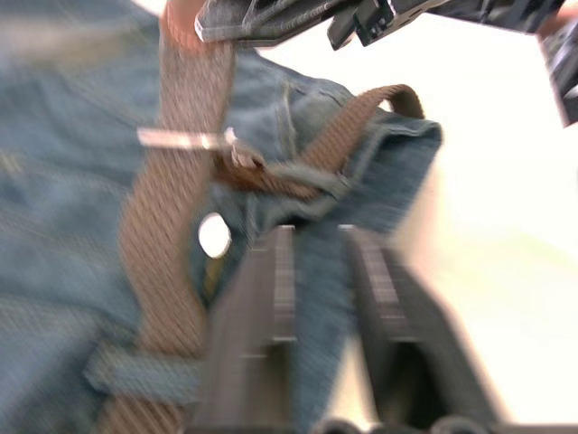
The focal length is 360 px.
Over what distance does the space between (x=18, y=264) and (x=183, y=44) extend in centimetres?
11.9

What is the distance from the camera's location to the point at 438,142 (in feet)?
0.752

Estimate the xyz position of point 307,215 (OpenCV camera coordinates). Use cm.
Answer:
(0.9, 0.0, 17.9)

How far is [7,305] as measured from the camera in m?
0.142

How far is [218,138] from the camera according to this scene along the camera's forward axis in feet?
0.462

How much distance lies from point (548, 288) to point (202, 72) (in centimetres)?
18.5

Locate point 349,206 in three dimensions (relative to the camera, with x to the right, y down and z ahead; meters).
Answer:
(0.032, -0.005, 0.194)

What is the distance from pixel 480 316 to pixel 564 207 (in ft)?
0.358

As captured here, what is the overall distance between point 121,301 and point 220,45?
111 millimetres

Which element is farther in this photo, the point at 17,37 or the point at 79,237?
the point at 17,37

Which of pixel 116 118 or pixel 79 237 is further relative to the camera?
pixel 116 118

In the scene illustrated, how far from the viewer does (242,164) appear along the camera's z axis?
149mm

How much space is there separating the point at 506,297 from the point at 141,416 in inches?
6.21

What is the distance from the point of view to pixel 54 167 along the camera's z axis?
201mm

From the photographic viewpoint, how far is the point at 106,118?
0.800 feet

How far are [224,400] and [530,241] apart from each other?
0.638ft

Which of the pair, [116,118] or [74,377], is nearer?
[74,377]

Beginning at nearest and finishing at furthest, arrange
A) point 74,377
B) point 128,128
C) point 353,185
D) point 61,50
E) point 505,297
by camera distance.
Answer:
point 74,377 → point 505,297 → point 353,185 → point 128,128 → point 61,50

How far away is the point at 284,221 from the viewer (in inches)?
6.65

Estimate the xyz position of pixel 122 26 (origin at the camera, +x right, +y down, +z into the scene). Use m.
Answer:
(-0.163, -0.183, 0.342)

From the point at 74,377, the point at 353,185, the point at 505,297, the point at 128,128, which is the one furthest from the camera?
the point at 128,128

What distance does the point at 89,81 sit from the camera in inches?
10.73

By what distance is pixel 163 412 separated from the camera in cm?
10.4
